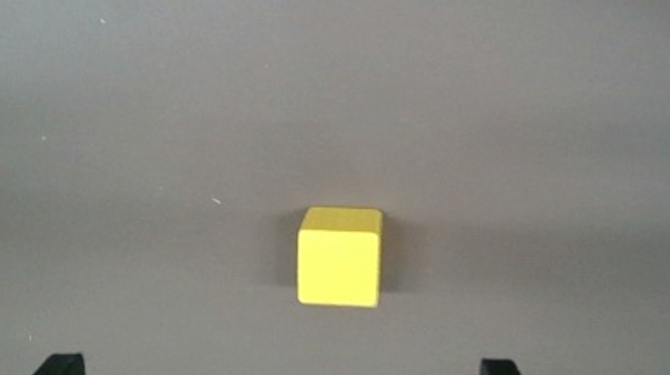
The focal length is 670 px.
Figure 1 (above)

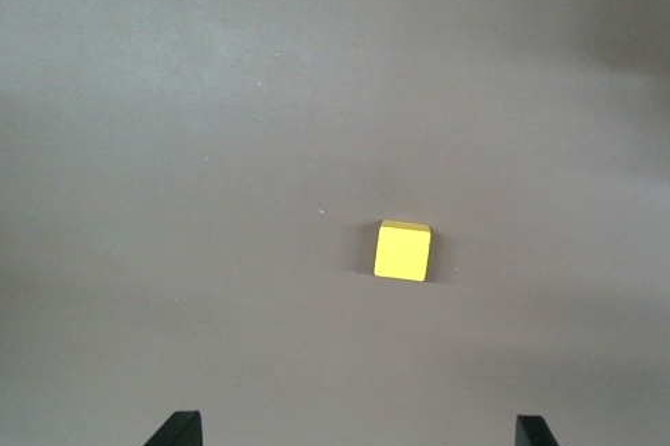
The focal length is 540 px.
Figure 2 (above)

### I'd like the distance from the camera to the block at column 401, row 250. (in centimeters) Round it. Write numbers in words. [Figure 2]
Fifty-two centimetres.

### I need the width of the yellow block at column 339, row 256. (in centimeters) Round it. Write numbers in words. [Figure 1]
Five centimetres.

